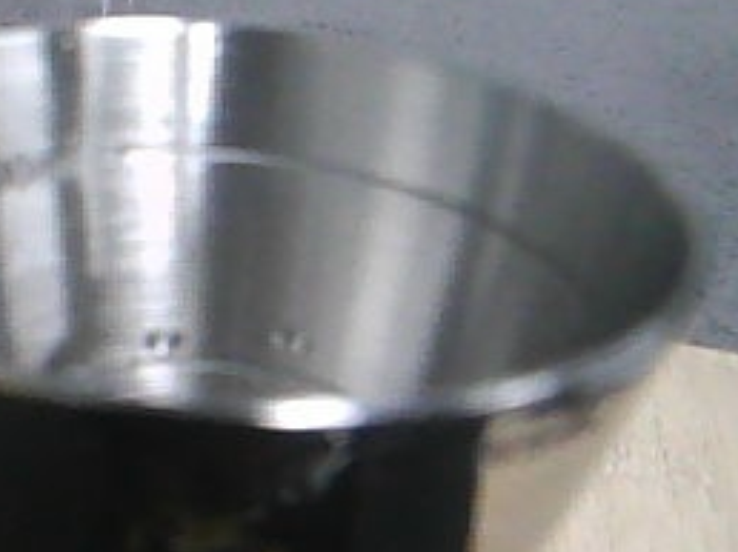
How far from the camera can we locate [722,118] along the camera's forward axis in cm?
46.2

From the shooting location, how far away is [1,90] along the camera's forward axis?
0.353 feet

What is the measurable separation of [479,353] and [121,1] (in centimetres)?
37.0

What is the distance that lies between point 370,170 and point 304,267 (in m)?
0.011

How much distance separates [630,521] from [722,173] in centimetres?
19.8

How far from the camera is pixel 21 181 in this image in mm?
111

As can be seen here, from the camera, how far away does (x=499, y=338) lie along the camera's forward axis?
0.363 ft

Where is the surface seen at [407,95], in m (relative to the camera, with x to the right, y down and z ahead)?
(0.003, -0.014, 0.114)

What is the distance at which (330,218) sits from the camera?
0.119m

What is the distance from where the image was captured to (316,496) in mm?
62

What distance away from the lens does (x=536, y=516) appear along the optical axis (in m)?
0.078

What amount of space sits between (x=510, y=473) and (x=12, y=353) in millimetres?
57

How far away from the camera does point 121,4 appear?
0.455 meters

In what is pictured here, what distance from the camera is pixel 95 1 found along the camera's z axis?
1.490 ft

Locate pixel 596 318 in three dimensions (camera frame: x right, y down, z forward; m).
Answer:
(0.015, 0.003, 0.099)

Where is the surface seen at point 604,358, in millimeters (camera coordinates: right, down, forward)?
(13, 4, 79)

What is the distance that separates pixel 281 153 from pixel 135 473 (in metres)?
0.061
